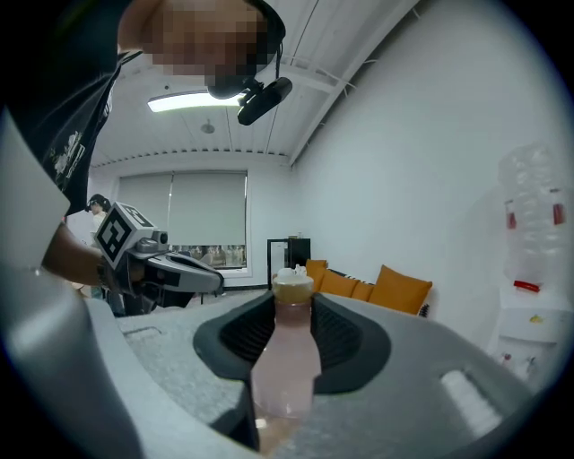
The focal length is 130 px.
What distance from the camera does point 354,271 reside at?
1345 mm

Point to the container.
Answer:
(290, 359)

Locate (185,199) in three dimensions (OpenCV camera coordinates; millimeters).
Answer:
(-2539, -597, 2736)

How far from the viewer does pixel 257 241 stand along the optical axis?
3.02 meters

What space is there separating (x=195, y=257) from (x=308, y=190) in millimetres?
2960

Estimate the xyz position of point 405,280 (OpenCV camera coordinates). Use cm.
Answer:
(78.9, 38.4, 71.8)

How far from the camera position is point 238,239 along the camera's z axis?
3071 mm

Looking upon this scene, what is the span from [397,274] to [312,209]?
174.1 cm

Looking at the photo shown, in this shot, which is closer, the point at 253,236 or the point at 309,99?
the point at 309,99

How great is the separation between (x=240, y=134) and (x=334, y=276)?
294.7 cm

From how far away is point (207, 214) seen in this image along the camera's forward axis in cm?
289.1

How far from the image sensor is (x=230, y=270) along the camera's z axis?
2.91 m

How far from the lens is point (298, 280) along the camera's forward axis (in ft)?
0.34

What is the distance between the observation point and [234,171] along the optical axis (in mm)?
3127

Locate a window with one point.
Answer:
[194, 220]

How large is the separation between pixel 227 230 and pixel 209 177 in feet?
4.59

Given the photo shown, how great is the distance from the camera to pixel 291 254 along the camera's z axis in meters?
2.34

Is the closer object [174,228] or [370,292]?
[370,292]

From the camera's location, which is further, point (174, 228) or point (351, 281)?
point (174, 228)
